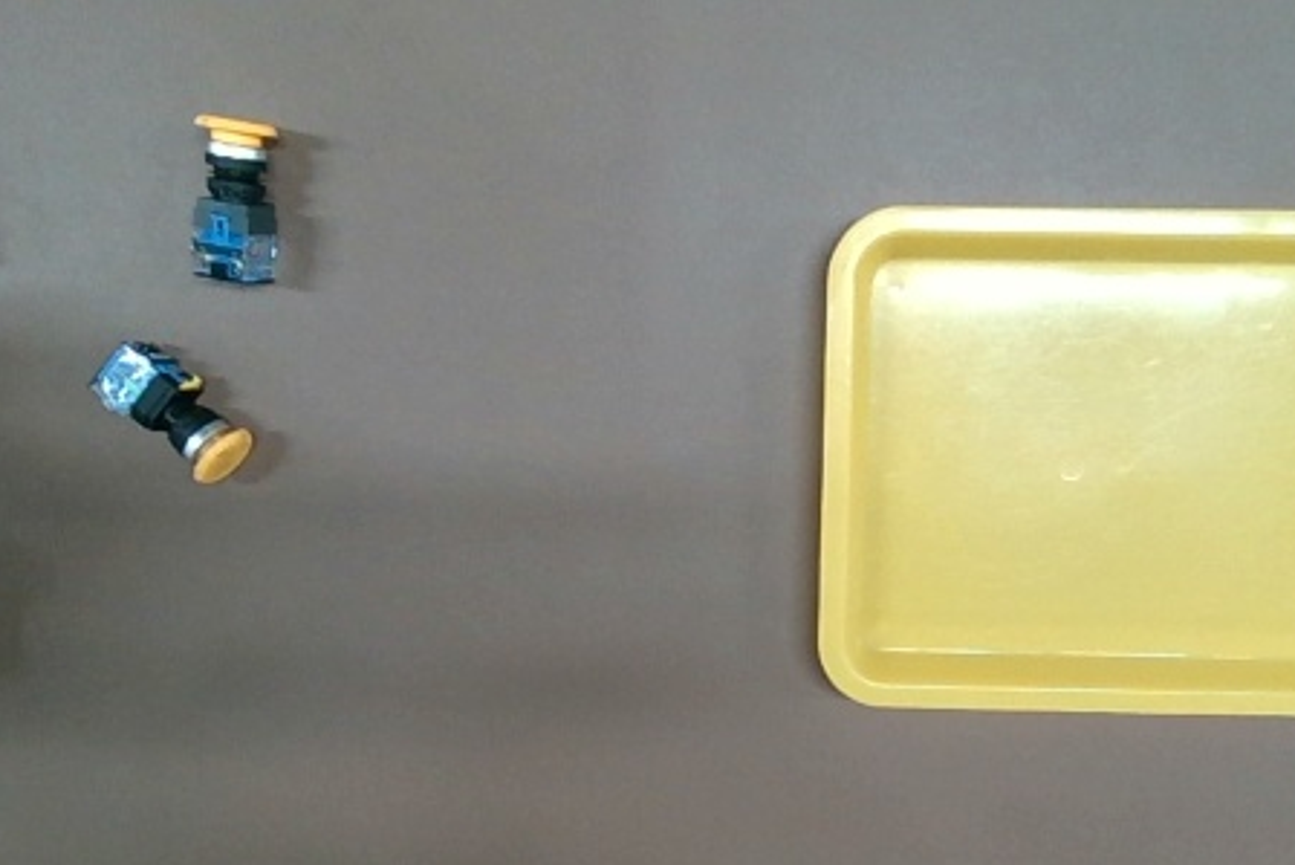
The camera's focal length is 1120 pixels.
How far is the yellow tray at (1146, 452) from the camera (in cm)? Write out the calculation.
Real size ≈ 26.3 cm
Edge pixels: (1149, 711), (1159, 213)
Size in pixels = √((1159 - 1149)² + (711 - 213)²) = 498 px
Depth = focal length × real size / size in pixels = 1120 × 26.3 / 498 = 59.1 cm
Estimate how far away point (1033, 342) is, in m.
0.597
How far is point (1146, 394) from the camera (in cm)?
60.1
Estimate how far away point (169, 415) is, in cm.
60.0
